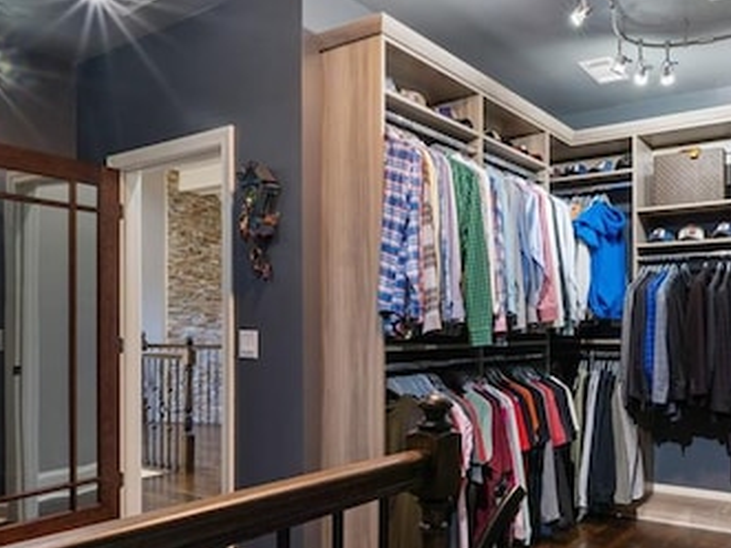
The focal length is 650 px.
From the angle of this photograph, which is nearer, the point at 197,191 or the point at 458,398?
the point at 458,398

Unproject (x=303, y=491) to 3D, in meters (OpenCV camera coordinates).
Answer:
(-0.08, 0.32, 0.96)

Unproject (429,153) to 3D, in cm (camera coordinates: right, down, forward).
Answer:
(29, -50, 277)

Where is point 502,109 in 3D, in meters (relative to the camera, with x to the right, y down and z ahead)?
(0.74, -0.87, 3.44)

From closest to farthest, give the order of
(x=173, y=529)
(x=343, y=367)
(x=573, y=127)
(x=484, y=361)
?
(x=173, y=529)
(x=343, y=367)
(x=484, y=361)
(x=573, y=127)

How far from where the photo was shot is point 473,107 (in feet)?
10.7

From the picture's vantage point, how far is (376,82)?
108 inches

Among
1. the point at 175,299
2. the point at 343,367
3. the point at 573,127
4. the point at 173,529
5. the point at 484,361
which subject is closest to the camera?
the point at 173,529

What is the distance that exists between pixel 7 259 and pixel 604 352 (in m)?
3.30

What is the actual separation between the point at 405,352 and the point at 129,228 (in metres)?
1.77

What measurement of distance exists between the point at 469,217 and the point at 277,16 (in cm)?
124

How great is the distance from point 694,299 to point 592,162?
1.19 metres

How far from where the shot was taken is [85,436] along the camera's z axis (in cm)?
382

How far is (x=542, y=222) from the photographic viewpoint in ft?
10.6

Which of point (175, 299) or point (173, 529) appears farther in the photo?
point (175, 299)

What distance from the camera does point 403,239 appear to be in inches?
104

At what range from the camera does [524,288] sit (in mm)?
3110

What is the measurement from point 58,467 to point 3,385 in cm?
51

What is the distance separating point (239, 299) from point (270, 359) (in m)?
0.34

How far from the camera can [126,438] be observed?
12.5 ft

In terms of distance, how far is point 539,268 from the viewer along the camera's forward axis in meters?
3.18

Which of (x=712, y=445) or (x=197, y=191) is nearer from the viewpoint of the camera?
(x=712, y=445)

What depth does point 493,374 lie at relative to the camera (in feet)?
10.9
